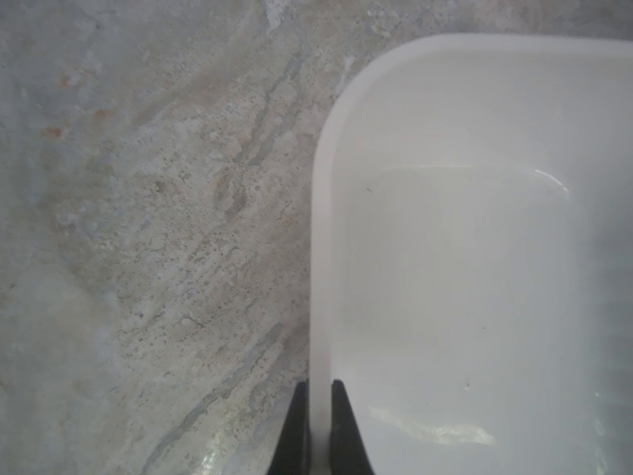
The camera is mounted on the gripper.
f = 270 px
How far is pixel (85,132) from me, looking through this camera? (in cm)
14.8 centimeters
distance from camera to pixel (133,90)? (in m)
0.152 meters
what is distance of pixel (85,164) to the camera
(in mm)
145 millimeters
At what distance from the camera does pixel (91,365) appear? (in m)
0.132 meters
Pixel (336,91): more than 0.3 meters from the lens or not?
nope
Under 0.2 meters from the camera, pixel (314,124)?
yep
